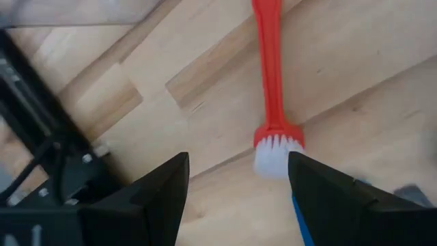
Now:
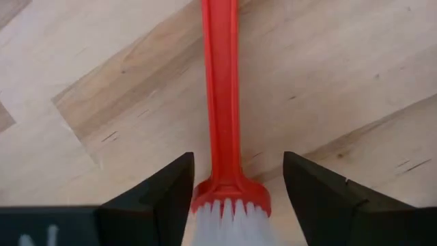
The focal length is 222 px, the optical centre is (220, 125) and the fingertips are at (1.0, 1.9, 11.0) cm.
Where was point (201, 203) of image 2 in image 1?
[260, 139]
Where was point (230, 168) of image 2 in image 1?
[276, 115]
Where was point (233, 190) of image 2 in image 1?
[280, 129]
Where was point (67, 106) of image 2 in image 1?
[174, 87]
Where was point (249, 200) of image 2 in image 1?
[290, 135]
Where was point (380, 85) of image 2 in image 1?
[380, 58]
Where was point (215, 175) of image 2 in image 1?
[268, 121]
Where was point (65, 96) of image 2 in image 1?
[173, 81]
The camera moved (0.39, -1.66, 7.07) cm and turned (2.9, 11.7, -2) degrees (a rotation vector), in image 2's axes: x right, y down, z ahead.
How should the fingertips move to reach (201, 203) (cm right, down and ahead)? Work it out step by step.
Match in image 1: (260, 139)
Lens distortion: small
Without the rotation = (260, 139) rotated by (-2.9, -11.7, 2) degrees = (214, 151)
Disparity in y = 151 − 203 = -52 px
Pixels from centre = 151 − 125 = 26 px
Depth = (focal length × move down − pixels from centre × move ahead) ÷ disparity = (222 × (-1.66) − 26 × 7.07) ÷ (-52) = (-368.52 − 183.82) ÷ (-52) = -552.34 ÷ (-52) = 10.6 cm
Right of the camera = (x − centre x) × depth ÷ focal length = (201 − 220) × 10.6 ÷ 222 = -0.9 cm
Down from the camera = (y − centre y) × depth ÷ focal length = (203 − 125) × 10.6 ÷ 222 = 3.7 cm
Offset = (right, down, depth) − fingertips = (-0.9, 3.7, 10.6) − (1.0, 1.9, 11.0) = (-1.9, 1.8, -0.4) cm
Would the fingertips close on that exact spot? maybe
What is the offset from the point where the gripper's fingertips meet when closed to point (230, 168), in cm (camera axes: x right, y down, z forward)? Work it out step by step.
Match in image 1: (276, 115)
Lens distortion: small
Without the rotation = (276, 115) rotated by (-2.9, -11.7, 2) degrees = (230, 128)
Disparity in y = 128 − 168 = -40 px
Pixels from centre = 128 − 125 = 3 px
Depth = (focal length × move down − pixels from centre × move ahead) ÷ disparity = (222 × (-1.66) − 3 × 7.07) ÷ (-40) = (-368.52 − 21.21) ÷ (-40) = -389.73 ÷ (-40) = 9.7 cm
Right of the camera = (x − centre x) × depth ÷ focal length = (230 − 220) × 9.7 ÷ 222 = 0.4 cm
Down from the camera = (y − centre y) × depth ÷ focal length = (168 − 125) × 9.7 ÷ 222 = 1.9 cm
Offset = (right, down, depth) − fingertips = (0.4, 1.9, 9.7) − (1.0, 1.9, 11.0) = (-0.6, 0.0, -1.3) cm
Would the fingertips close on that exact spot? yes
